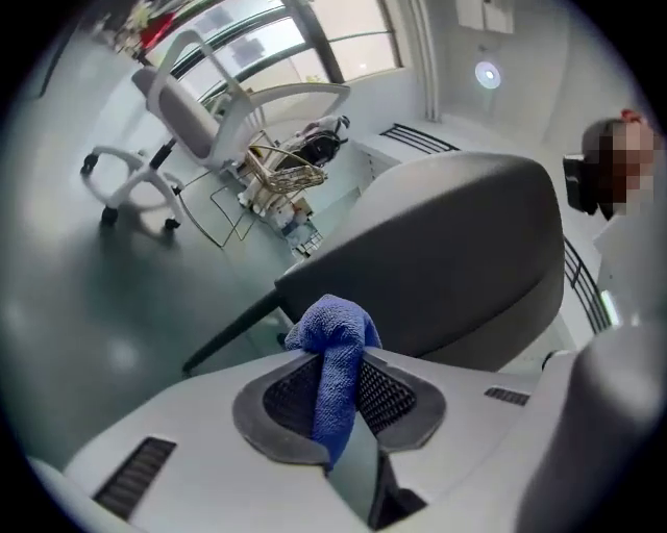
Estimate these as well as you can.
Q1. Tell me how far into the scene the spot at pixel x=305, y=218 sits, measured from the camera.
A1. around 342.1 cm

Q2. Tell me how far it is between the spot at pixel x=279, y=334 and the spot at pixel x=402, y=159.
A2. around 302.3 cm

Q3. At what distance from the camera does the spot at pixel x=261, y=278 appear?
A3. around 106.5 cm

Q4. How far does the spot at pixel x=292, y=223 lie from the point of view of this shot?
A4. around 339.5 cm

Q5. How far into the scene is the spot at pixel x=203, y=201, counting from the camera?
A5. around 88.8 cm

